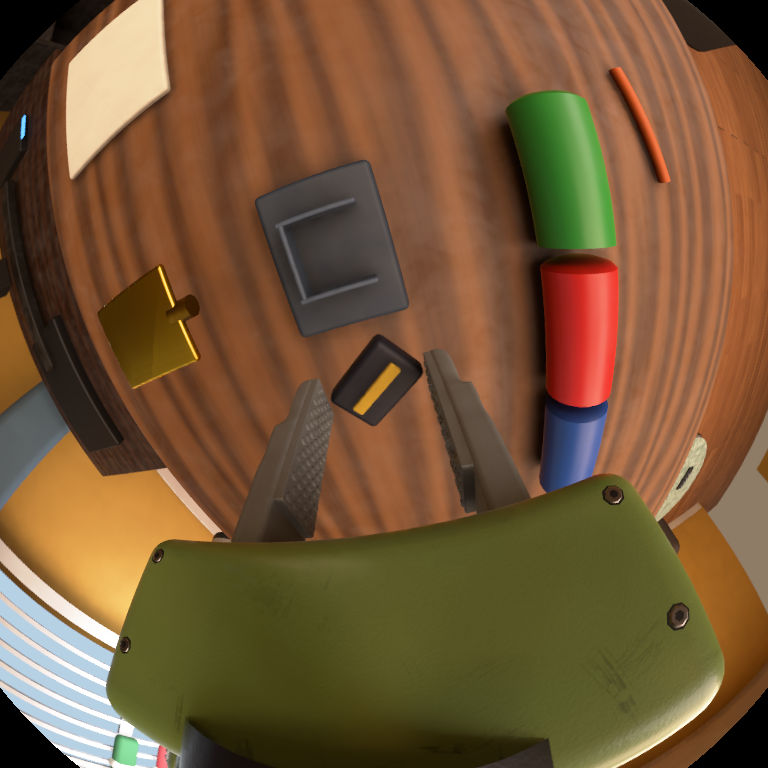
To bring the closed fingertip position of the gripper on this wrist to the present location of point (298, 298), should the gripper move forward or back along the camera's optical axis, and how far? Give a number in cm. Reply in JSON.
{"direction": "forward", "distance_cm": 6.5}

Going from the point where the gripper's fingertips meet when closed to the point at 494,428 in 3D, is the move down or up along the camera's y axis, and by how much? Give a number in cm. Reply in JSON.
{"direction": "down", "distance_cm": 1.7}

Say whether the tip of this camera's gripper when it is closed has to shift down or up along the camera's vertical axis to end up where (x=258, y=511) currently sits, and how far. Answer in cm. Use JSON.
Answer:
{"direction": "down", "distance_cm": 3.9}

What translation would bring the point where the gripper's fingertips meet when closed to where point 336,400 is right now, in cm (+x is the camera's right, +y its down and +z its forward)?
(-1.8, 1.2, -0.8)

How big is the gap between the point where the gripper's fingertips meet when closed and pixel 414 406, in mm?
140

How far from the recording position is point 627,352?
0.254 metres

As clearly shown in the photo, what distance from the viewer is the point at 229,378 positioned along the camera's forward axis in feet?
0.858

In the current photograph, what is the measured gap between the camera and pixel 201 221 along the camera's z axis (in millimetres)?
190

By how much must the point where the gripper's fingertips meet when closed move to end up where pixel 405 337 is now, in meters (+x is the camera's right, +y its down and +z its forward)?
(0.022, -0.035, 0.101)

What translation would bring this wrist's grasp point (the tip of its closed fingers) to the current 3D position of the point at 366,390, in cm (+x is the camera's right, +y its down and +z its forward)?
(-0.4, 0.8, -1.0)

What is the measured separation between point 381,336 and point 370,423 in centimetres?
4.4

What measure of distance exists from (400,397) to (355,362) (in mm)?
27

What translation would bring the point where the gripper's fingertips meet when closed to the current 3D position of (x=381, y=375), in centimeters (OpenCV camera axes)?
(0.3, 0.1, -1.6)

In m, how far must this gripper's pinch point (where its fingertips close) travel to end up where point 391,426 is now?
0.152

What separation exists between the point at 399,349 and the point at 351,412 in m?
0.038

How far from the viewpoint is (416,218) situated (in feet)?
0.656

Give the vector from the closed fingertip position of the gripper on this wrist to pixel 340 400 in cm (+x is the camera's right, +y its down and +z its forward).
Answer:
(-1.6, 1.2, -0.8)

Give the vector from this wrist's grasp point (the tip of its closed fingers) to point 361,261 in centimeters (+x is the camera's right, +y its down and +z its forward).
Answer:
(-1.2, -8.4, 5.3)

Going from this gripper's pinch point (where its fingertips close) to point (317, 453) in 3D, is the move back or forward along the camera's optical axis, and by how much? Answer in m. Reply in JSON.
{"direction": "back", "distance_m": 0.038}

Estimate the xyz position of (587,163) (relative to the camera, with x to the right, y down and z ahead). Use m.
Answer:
(0.131, -0.142, 0.120)
